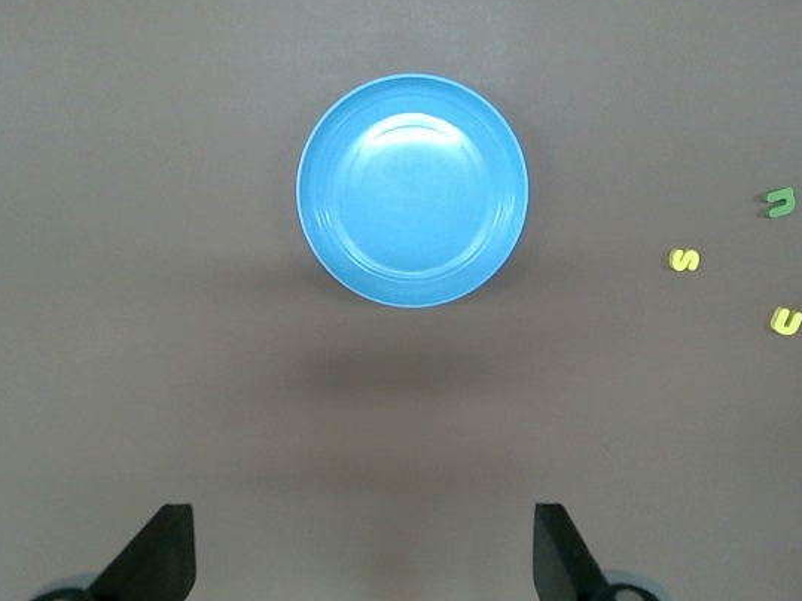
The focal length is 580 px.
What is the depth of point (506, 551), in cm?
60.7
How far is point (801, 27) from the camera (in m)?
0.48
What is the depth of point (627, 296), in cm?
54.0
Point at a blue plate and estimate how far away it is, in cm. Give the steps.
Pixel: (412, 191)
Edge pixels: (412, 73), (412, 308)
Apparent size = 308 − 73 = 235 px
True size ≈ 19.9 cm
Distance = focal length × true size ÷ apparent size = 580 × 19.9 ÷ 235 = 49.1 cm
